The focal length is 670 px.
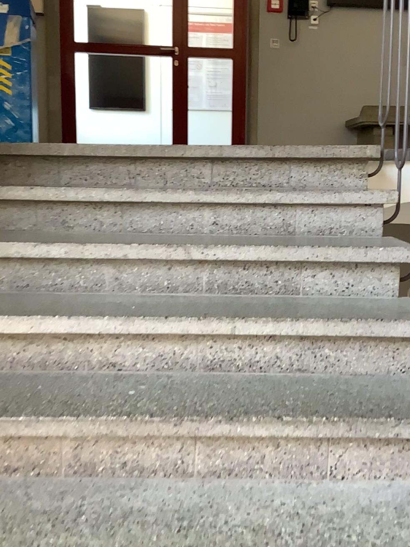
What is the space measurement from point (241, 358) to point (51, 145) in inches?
53.7

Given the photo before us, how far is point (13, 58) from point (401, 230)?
3005 millimetres

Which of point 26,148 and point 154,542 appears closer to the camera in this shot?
point 154,542

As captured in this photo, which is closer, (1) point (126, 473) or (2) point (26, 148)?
(1) point (126, 473)

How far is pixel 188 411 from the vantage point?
1.54 meters

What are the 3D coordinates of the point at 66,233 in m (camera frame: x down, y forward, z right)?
(-0.14, 2.31, -0.48)

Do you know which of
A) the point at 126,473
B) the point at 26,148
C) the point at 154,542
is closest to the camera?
the point at 154,542

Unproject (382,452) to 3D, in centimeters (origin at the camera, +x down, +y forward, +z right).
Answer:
(41, 153, 41)

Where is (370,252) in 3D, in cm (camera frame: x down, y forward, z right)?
(-7, 219, 55)

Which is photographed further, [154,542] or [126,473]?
[126,473]

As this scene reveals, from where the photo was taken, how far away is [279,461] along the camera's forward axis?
1530 millimetres

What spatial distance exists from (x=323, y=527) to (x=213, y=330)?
0.62 meters

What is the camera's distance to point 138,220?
2370 mm

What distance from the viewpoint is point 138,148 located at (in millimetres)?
2639

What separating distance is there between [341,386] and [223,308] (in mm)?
432

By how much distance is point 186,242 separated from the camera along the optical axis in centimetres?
226

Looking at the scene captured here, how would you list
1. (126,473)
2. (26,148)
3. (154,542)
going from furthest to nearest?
(26,148) > (126,473) > (154,542)

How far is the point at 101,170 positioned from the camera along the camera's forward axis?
262 cm

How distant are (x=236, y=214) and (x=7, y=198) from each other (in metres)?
0.86

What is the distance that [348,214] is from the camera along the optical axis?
7.77 feet

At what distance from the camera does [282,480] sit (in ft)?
5.00

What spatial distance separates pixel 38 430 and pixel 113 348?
393 mm

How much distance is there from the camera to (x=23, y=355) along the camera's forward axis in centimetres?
186
